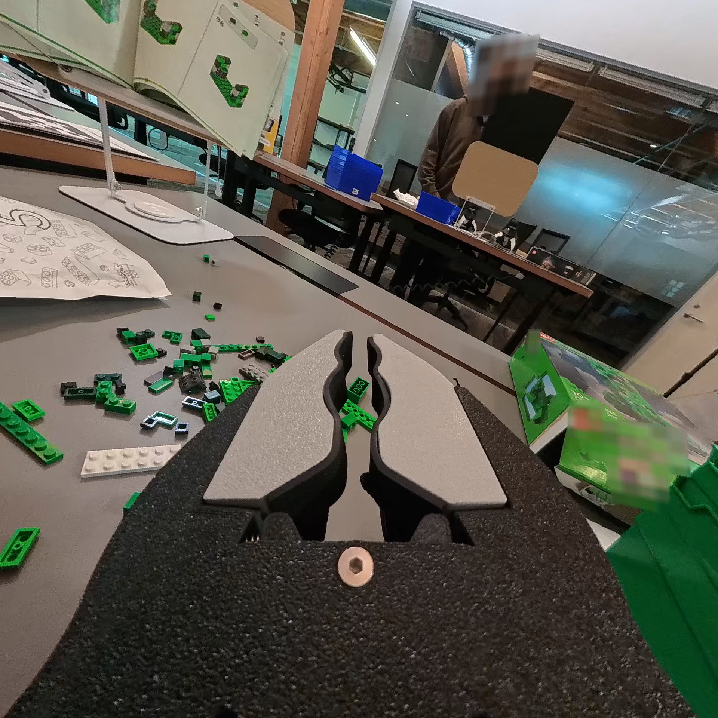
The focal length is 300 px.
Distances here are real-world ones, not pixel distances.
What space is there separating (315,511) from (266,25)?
67.8 centimetres

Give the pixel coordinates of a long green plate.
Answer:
[29,435]

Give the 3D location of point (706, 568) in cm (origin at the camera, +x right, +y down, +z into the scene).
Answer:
(20.1, 12.1, 17.5)

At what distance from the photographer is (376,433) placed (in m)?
0.078

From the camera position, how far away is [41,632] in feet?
0.396

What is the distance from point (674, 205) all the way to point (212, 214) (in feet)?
13.185

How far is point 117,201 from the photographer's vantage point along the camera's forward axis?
1.712ft

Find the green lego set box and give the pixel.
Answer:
(575, 404)

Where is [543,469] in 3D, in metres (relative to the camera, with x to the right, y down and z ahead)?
(0.043, 0.026, 0.070)

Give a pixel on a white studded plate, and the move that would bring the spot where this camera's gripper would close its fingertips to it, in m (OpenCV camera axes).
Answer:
[128,460], offset (-0.140, 0.071, 0.039)

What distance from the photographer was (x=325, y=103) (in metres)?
3.858

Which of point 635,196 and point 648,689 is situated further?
point 635,196

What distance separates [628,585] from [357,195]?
7.184ft

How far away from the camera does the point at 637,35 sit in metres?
2.477

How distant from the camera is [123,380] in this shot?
0.232 metres

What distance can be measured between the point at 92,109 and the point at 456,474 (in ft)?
10.765

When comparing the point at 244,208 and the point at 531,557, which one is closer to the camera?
the point at 531,557

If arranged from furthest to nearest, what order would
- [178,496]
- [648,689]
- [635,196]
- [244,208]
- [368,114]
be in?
1. [368,114]
2. [635,196]
3. [244,208]
4. [178,496]
5. [648,689]

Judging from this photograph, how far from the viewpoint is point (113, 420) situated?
0.204m

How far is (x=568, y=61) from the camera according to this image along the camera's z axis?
277.3 centimetres
